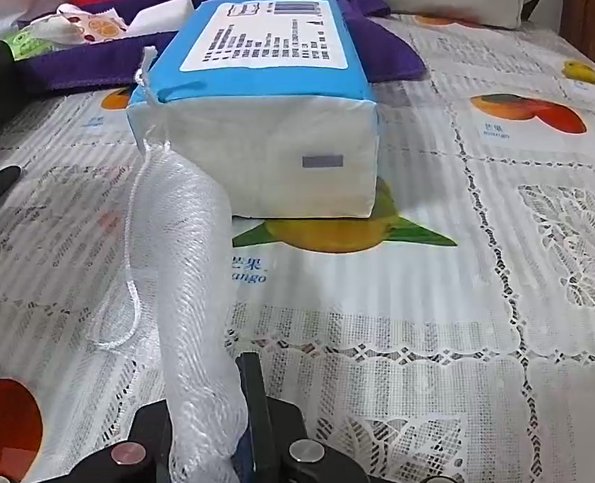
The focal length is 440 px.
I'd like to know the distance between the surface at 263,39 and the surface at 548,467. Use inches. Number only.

7.5

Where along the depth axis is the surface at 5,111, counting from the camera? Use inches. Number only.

10.4

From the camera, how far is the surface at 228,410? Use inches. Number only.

3.1

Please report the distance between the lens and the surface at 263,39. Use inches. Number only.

6.9

